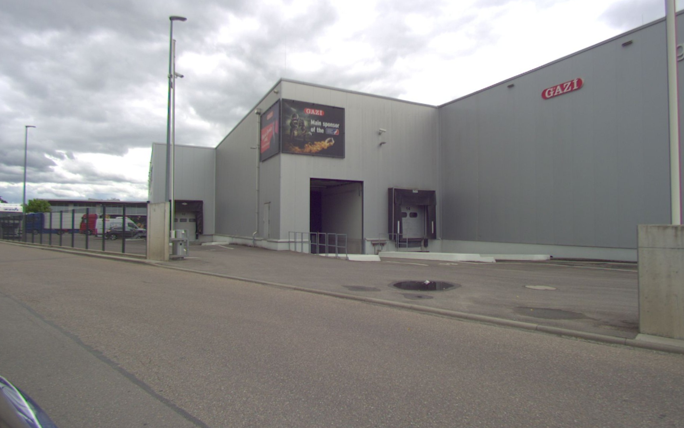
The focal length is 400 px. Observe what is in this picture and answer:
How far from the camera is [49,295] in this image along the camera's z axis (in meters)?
8.30

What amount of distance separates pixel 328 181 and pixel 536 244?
11874 mm

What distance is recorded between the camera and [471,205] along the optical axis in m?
24.6

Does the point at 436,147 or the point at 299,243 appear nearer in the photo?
the point at 299,243

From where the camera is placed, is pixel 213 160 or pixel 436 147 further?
pixel 213 160

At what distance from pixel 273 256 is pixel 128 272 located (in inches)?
296

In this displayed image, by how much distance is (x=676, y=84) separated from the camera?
517cm

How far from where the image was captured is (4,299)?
25.6 ft

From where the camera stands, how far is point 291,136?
22.5 meters

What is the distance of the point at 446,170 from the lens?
26657 mm

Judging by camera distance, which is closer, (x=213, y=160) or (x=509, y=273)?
(x=509, y=273)

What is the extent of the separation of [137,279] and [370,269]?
662 centimetres

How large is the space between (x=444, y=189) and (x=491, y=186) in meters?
4.10

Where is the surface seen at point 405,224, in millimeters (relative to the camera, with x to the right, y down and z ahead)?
(4194, 661, 26215)

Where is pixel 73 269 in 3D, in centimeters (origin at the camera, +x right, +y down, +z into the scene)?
(-873, 176, 1291)

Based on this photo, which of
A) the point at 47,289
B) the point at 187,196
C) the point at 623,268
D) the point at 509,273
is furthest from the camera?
the point at 187,196

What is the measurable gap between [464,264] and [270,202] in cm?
1247

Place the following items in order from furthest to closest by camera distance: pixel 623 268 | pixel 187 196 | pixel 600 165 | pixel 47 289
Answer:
pixel 187 196 > pixel 600 165 > pixel 623 268 > pixel 47 289

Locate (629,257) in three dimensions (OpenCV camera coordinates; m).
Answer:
(12.09, 1.79, 16.72)

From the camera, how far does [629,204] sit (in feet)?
54.8

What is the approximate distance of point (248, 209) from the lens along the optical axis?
2822 cm

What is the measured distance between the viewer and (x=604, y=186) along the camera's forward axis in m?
17.6

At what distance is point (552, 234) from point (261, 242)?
644 inches
